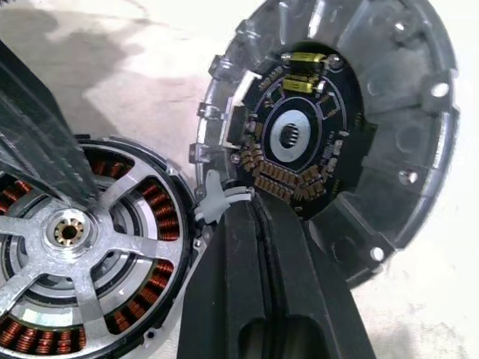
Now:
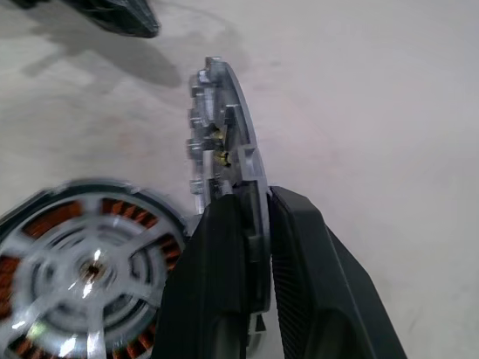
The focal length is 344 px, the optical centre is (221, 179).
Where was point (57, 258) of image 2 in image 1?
moved
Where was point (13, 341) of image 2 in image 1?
on the gripper
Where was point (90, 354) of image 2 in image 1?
moved
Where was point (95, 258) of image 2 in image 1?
moved
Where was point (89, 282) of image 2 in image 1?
moved
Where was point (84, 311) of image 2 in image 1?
moved
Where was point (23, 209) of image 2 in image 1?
on the gripper
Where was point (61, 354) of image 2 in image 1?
moved
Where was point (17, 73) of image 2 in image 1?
out of view
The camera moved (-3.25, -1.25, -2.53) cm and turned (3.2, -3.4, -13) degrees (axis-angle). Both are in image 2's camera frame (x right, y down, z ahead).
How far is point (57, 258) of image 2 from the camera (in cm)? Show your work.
In image 1: it moved, so can't triangulate
Depth ≈ 11.6 cm
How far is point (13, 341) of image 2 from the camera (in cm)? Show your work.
In image 1: it moves with the camera, so can't triangulate
Depth ≈ 10.3 cm
